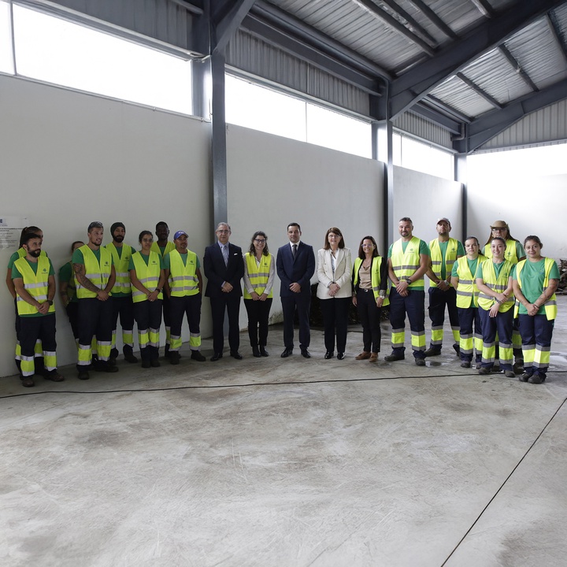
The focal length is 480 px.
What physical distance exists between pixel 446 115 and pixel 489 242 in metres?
8.98

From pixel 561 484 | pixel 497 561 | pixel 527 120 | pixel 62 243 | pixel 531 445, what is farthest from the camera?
pixel 527 120

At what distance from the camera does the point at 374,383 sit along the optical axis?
4.67m

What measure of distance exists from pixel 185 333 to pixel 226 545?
4715mm

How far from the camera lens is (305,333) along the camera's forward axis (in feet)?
19.0

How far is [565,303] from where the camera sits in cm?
1054

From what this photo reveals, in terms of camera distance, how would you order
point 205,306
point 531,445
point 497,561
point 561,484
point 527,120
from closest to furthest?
point 497,561 → point 561,484 → point 531,445 → point 205,306 → point 527,120

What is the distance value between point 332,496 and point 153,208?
15.0 ft

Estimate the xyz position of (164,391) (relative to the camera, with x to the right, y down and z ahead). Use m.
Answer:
(-1.08, 0.99, 4.43)

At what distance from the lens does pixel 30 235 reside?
448cm

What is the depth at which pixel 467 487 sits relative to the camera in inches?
104

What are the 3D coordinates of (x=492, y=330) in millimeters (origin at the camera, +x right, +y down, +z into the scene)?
(2113, 474, 4891)

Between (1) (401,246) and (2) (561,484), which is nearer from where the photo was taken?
(2) (561,484)

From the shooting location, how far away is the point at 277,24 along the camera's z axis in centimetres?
753

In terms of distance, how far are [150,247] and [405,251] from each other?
9.29 feet

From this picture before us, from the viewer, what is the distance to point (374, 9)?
7.61m

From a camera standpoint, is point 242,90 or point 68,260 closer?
point 68,260

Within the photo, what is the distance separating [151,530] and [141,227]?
14.2 feet

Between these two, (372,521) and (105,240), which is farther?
(105,240)

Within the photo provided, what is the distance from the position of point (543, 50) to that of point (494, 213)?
5.02 metres

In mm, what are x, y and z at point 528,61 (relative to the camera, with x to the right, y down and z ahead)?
(5477, -4967, 10805)

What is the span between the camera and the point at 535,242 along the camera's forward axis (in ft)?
14.6

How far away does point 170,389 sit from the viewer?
4500 millimetres
